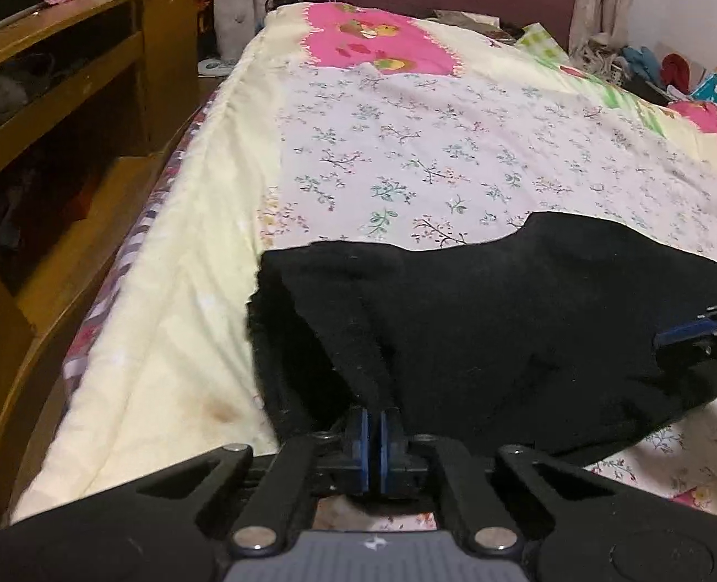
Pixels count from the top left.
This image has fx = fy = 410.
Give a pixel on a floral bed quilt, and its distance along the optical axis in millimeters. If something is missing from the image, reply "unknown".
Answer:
(425, 148), 479 mm
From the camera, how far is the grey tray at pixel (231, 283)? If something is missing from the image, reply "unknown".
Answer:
unknown
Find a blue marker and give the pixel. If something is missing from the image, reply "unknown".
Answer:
unknown
